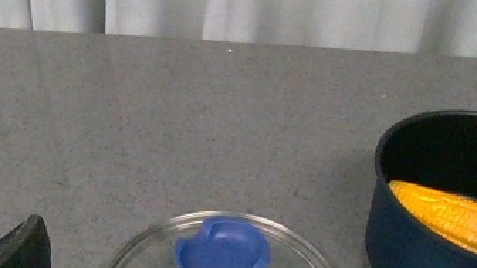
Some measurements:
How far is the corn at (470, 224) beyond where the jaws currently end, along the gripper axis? 22.0cm.
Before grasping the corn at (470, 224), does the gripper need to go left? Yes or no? No.
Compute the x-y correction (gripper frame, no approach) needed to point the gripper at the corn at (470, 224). Right by 16.3cm, down by 18.5cm.
